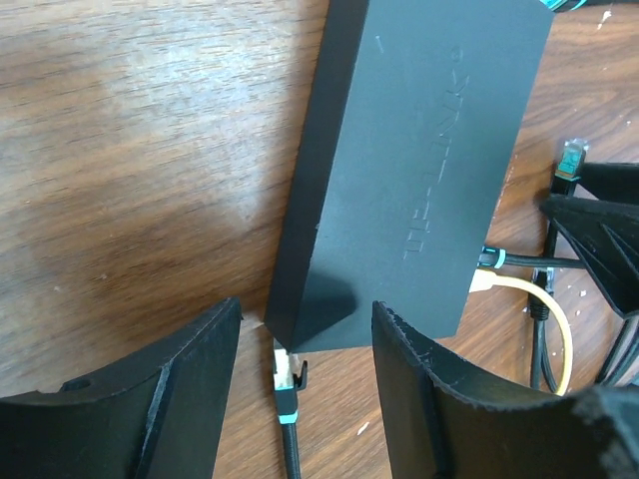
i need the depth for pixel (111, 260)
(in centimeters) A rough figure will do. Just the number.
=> 13
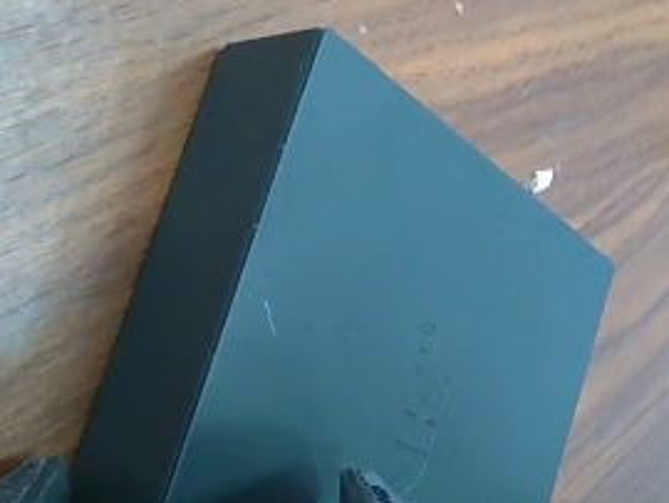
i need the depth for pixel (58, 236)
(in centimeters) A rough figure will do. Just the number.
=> 15
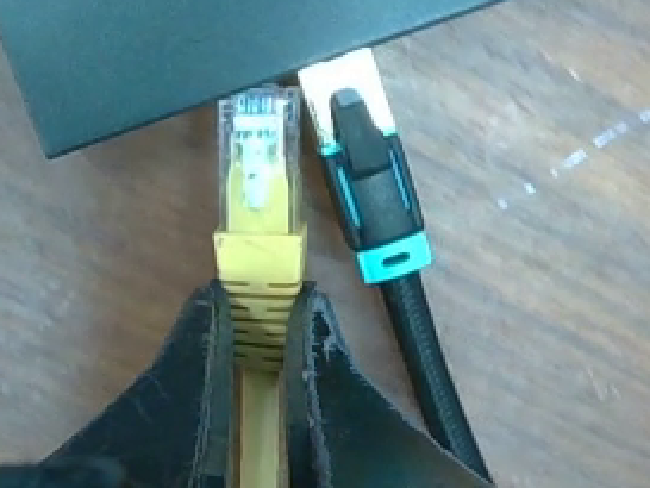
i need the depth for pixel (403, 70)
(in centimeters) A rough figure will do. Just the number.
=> 15
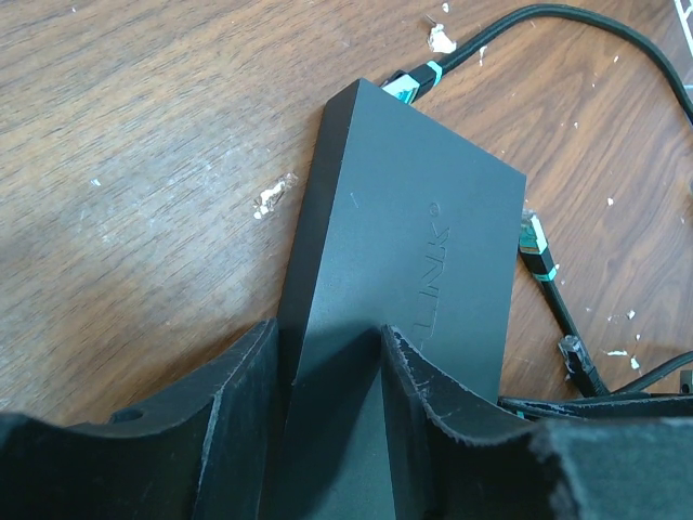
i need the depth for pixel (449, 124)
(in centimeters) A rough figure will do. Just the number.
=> 21
